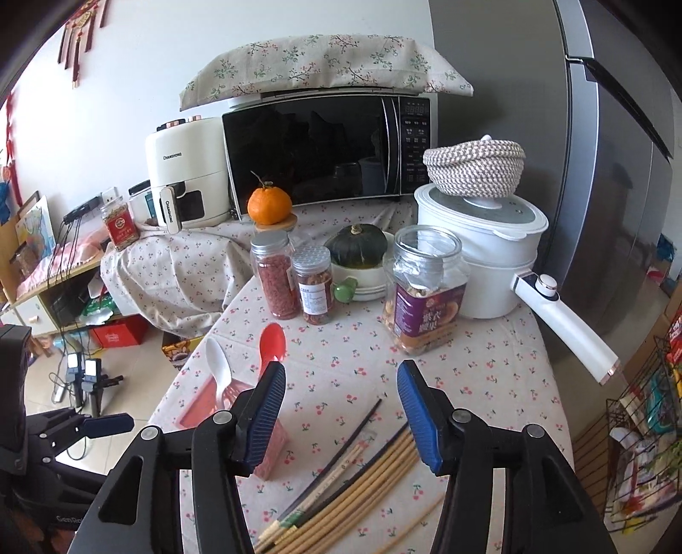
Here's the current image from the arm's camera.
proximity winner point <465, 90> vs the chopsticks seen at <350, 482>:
The chopsticks seen at <350, 482>
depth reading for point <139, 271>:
580 millimeters
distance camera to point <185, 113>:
594 millimeters
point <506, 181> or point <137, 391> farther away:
Point <137, 391>
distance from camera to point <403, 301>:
340 millimeters
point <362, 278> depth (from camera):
443 millimeters
